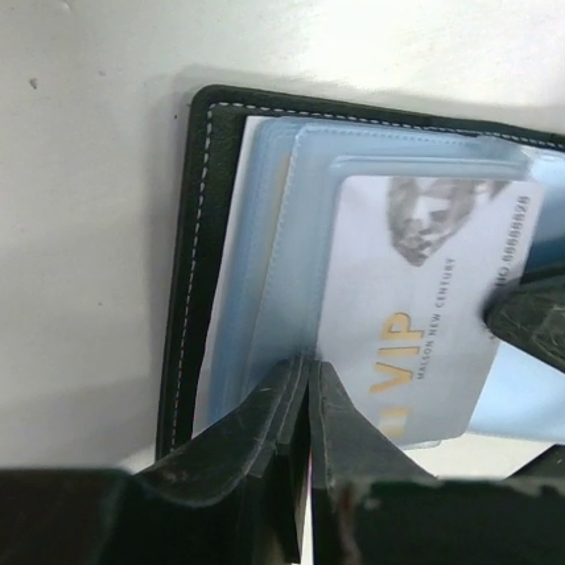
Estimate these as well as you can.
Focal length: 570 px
the open holder seen at [198, 247] from gripper fingertips (inches): 2
the VIP card seen at [419, 314] horizontal offset from tool tip (inches; count right as positive): 1
distance from camera to the VIP card seen at [419, 314] (inches): 6
